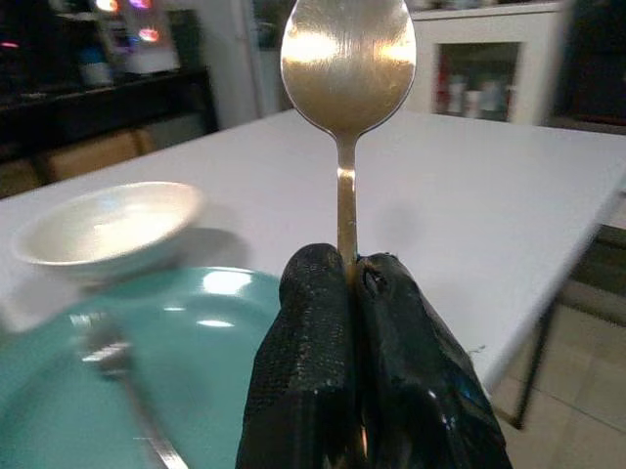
[INFO] deeper of the metal fork at pixel (111, 356) and the polished metal spoon at pixel (347, 97): the metal fork
[INFO] the point at (134, 328) depth value: 29cm
[INFO] dist the metal fork at pixel (111, 356) to the polished metal spoon at pixel (347, 97): 24cm
[INFO] depth order the point at (233, 262) vs the point at (602, 423) - farther: the point at (602, 423)
